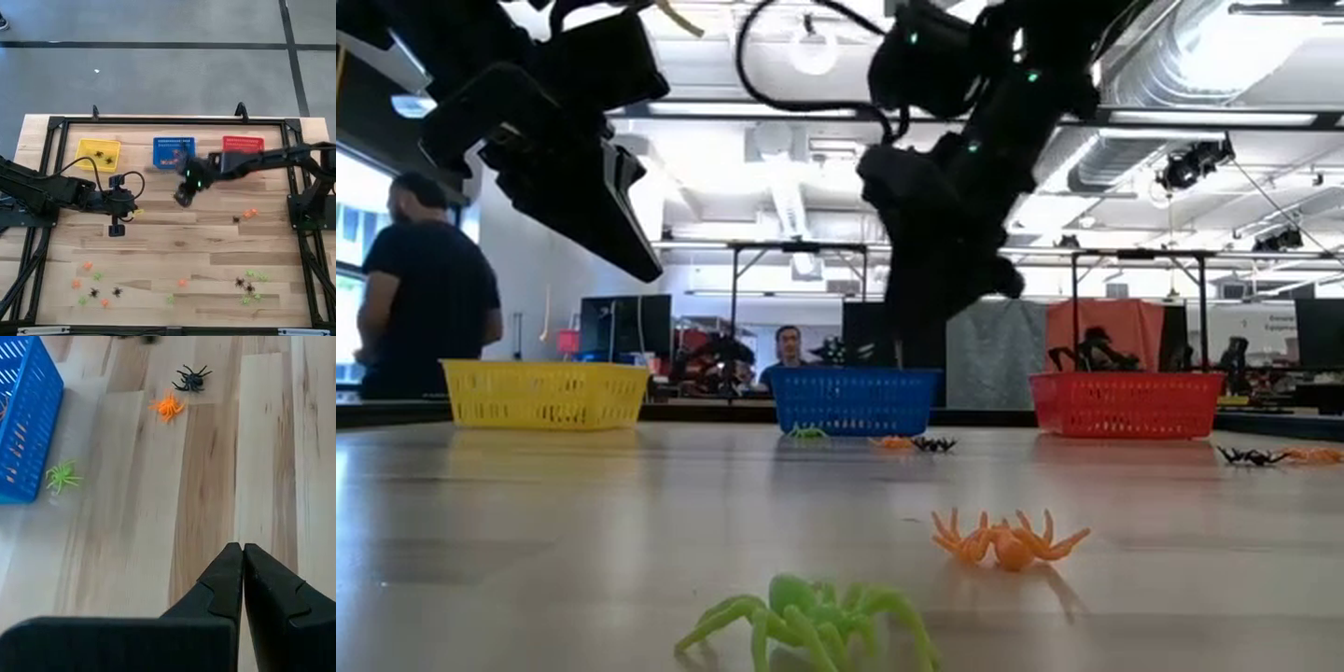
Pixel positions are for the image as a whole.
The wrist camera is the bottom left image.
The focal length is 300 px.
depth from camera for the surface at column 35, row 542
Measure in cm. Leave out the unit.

26.2

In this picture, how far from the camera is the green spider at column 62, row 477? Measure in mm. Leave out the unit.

276

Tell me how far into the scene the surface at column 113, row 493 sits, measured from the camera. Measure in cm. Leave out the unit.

25.5

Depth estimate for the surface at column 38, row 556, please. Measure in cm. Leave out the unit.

25.7

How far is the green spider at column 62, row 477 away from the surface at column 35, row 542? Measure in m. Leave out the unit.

0.058

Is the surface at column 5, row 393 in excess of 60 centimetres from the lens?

no

